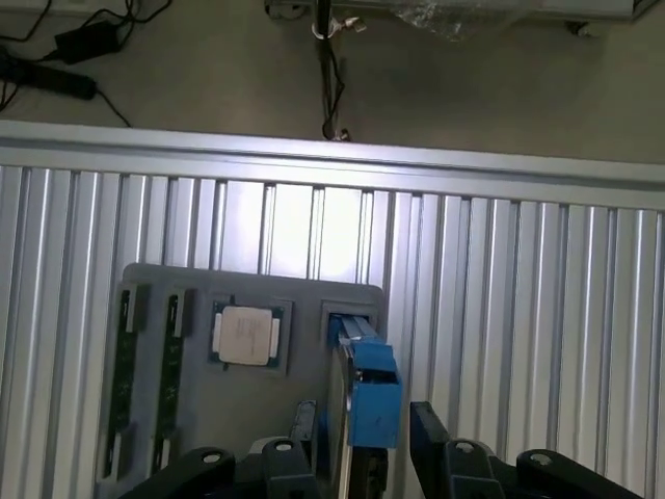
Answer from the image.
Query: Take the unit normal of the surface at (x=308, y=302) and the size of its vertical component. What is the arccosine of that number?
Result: ~1°
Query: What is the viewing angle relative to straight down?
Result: ~3°
